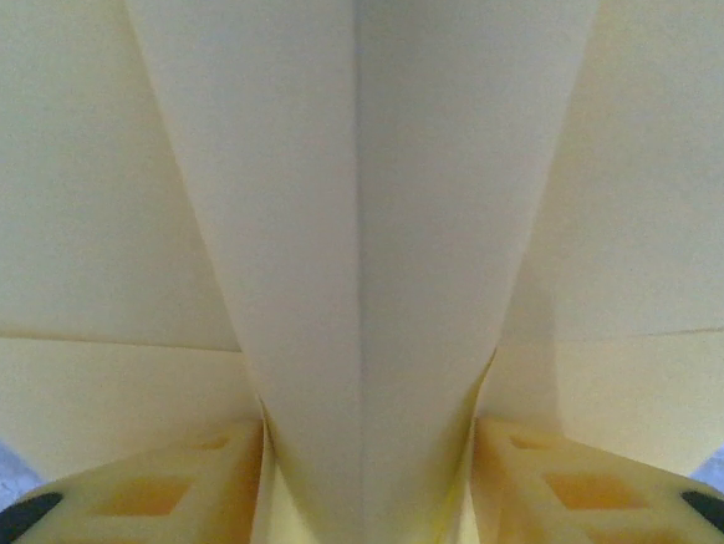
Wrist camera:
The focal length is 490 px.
From the camera, how far is the plane @ (355, 213)? Give it in mm. No need to be exact.
=> 68 millimetres from the camera.
From the camera, how far is the spot at pixel (571, 476)? Give it in mm. No need to be exact.
=> 71 millimetres from the camera.
From the camera, how far is the spot at pixel (138, 289)? Give it in mm. No need to be exact.
=> 81 millimetres from the camera.
From the camera, how far is the spot at pixel (210, 250)? Give it in mm. No need to be exact.
=> 79 millimetres from the camera.
From the camera, how far is the spot at pixel (370, 462)? Give it in mm. No need to be exact.
=> 84 millimetres from the camera.
From the camera, how far is the spot at pixel (287, 108)? Give it in mm. No need to be exact.
=> 64 millimetres from the camera.
